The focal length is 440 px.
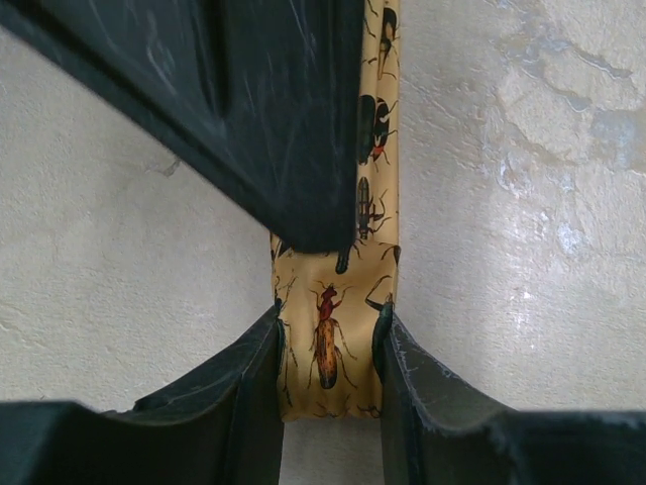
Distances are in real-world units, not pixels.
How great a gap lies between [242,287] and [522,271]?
10.2 centimetres

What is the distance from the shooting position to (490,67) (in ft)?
0.550

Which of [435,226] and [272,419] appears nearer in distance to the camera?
[272,419]

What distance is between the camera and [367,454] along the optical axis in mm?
147

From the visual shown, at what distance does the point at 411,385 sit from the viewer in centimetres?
8.1

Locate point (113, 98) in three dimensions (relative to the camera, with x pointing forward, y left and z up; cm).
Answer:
(7.3, 3.4, 2.3)

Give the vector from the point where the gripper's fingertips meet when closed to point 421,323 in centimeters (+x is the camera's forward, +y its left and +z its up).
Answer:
(0.5, -3.1, -0.4)

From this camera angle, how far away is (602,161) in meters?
0.157

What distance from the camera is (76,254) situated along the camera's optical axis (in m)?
0.170

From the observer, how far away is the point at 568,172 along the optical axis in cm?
15.7

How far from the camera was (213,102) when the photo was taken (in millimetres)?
74

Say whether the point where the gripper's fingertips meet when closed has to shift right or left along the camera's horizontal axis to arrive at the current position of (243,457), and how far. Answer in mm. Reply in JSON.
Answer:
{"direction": "left", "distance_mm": 18}

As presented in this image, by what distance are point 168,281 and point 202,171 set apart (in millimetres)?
96

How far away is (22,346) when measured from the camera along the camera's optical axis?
0.166 meters

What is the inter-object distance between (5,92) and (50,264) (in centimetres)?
7.5

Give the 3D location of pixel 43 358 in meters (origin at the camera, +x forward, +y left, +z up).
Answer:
(0.164, 0.100, -0.042)

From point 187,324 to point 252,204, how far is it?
0.094 m

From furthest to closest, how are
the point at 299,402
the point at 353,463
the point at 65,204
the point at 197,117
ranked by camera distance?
the point at 65,204 > the point at 353,463 > the point at 299,402 > the point at 197,117

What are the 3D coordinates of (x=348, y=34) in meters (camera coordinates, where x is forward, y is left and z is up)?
(0.069, -0.004, 0.033)

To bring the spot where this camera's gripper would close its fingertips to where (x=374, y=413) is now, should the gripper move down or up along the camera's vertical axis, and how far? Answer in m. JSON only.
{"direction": "down", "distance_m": 0.023}

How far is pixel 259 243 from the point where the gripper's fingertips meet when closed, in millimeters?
40

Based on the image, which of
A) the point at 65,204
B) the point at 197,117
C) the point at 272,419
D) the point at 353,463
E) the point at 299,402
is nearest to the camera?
the point at 197,117

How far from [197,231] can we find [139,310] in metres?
0.035

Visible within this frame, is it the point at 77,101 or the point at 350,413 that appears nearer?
the point at 350,413

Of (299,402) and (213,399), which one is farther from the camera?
(299,402)

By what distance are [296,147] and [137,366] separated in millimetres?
120

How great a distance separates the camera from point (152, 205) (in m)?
0.170
